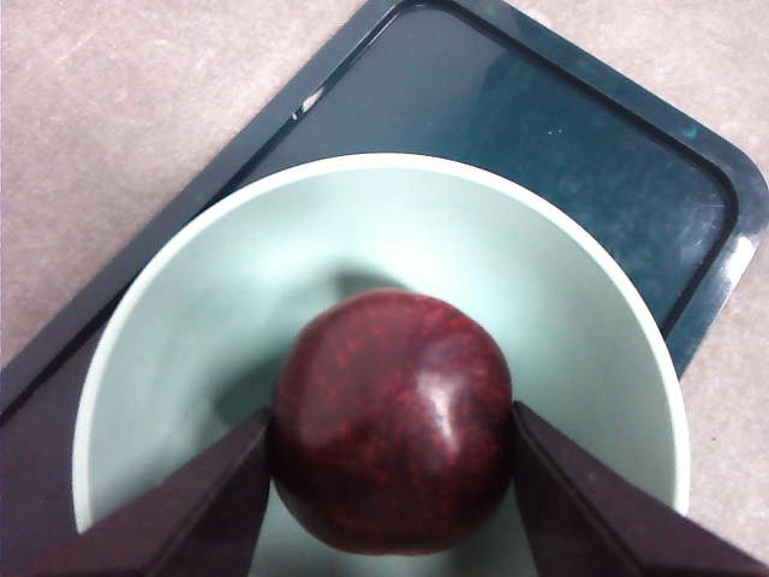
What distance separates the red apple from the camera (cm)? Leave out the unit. 10.4
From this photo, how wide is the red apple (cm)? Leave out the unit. 4.7
